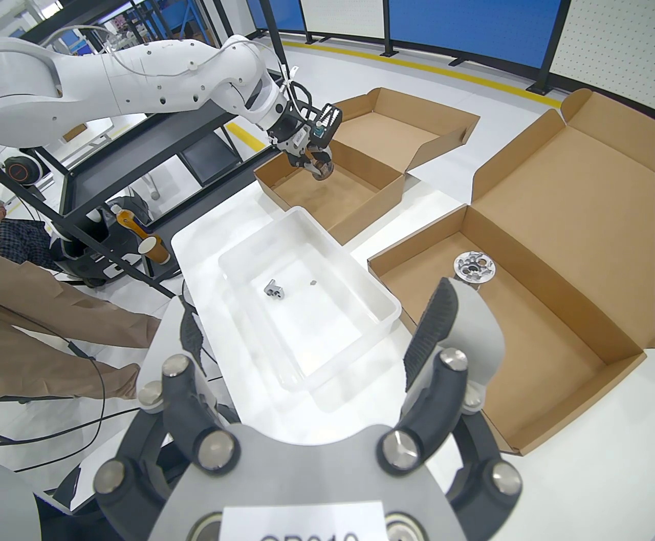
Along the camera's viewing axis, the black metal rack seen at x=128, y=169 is 25.8 in out.
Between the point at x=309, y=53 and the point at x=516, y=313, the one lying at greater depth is the point at x=309, y=53.
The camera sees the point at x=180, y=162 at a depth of 83.0 in.
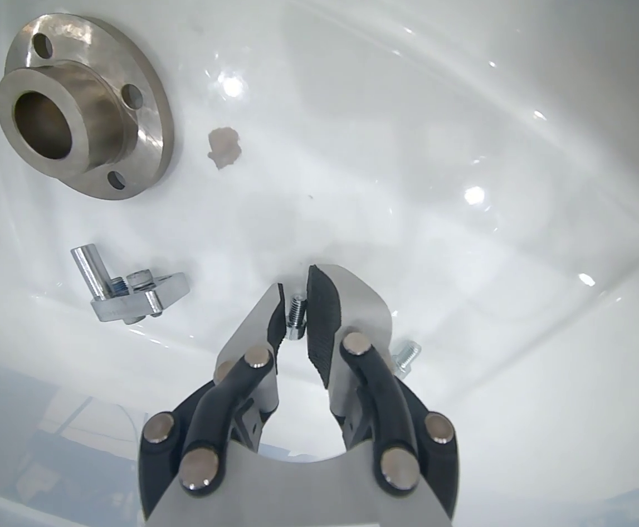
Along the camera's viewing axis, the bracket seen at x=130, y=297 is 4.7 in out.
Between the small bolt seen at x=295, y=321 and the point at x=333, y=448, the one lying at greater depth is the point at x=333, y=448.
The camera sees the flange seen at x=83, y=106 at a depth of 3.0 in.
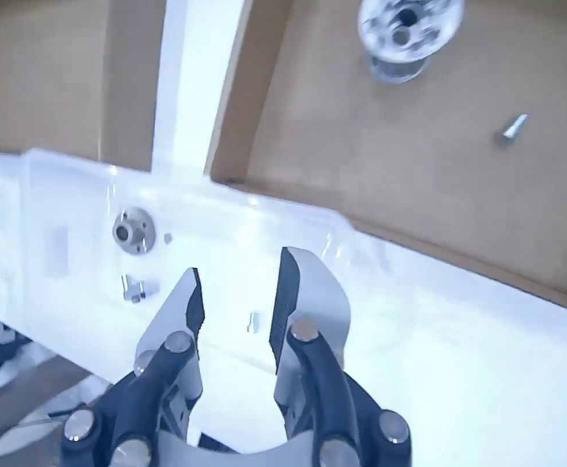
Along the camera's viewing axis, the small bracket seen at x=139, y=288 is 12.4 in out.
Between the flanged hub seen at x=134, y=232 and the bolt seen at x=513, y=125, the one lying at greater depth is the flanged hub.
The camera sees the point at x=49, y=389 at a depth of 27.8 in.
